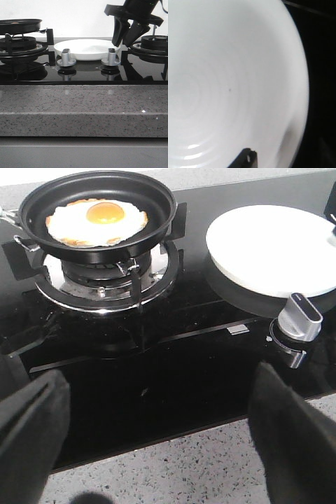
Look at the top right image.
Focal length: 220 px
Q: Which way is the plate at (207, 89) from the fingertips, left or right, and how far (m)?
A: 0.055 meters to the left
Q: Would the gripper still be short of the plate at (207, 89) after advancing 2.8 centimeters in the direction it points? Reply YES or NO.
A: YES
